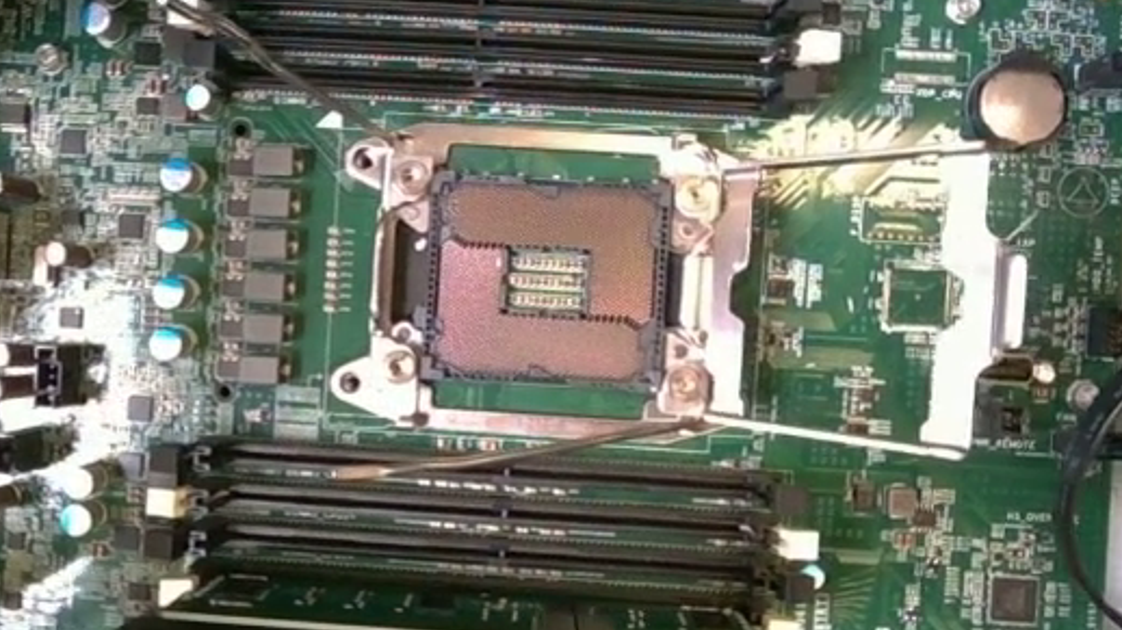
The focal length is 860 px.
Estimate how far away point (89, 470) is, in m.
0.21
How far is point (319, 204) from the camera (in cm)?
21.6
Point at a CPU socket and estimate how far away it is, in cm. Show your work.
Location: (529, 271)
Endpoints: (375, 271), (730, 293)
Apparent span = √((730 − 375)² + (293 − 271)²) = 356 px
True span ≈ 8.6 cm
Depth = focal length × true span / apparent span = 860 × 8.6 / 356 = 20.8 cm
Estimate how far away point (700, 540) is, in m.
0.21
